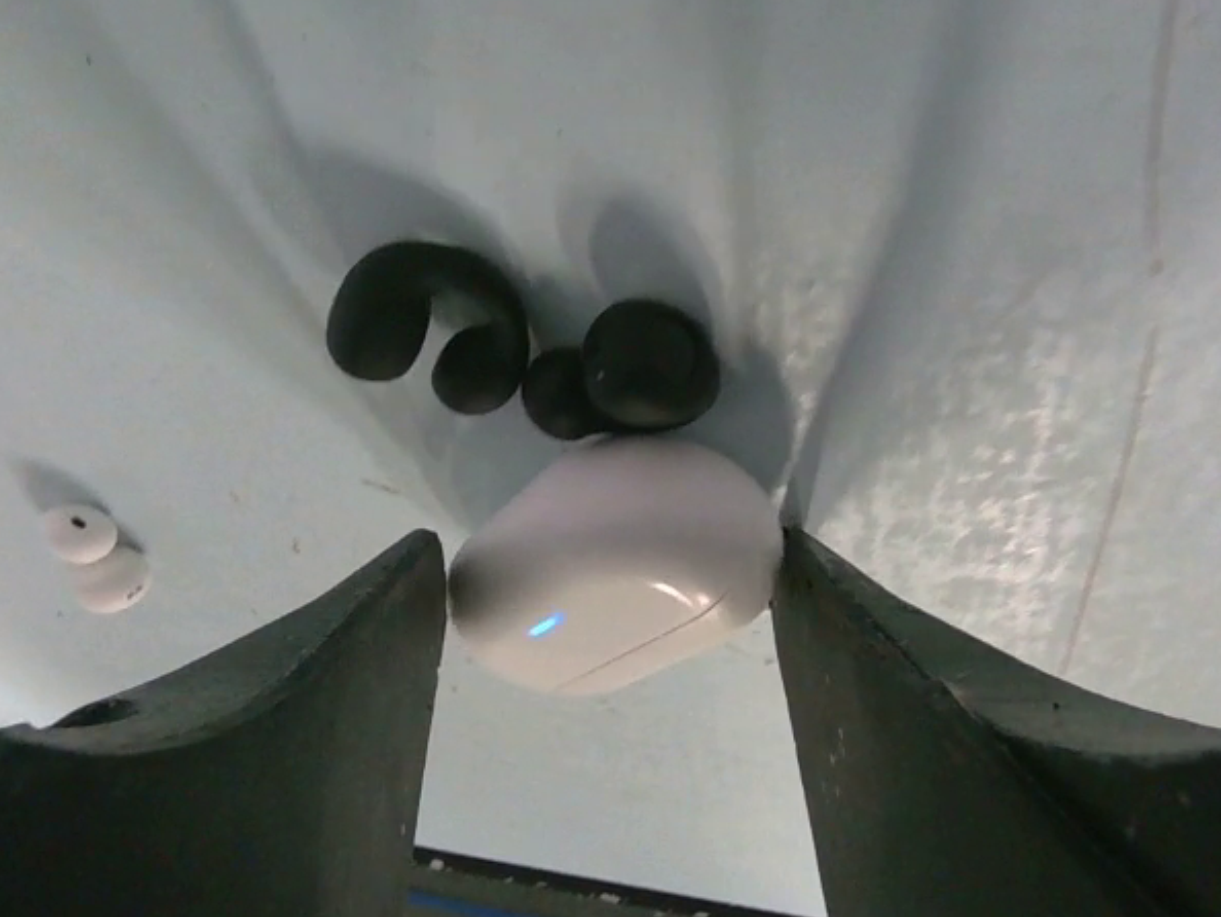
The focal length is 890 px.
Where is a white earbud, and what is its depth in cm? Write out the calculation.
Pixel: (81, 527)
Opposite edges: (48, 539), (117, 529)
Size in pixels = √((117 − 48)² + (539 − 529)²) = 70 px
True size ≈ 1.5 cm
Depth = focal length × true size / size in pixels = 890 × 1.5 / 70 = 19.1 cm
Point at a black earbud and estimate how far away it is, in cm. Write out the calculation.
Pixel: (408, 274)
Opposite edges: (340, 289), (528, 353)
Size in pixels = √((528 − 340)² + (353 − 289)²) = 199 px
True size ≈ 2.5 cm
Depth = focal length × true size / size in pixels = 890 × 2.5 / 199 = 11.2 cm
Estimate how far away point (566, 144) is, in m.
0.10
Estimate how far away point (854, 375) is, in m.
0.12
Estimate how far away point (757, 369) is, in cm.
12.0
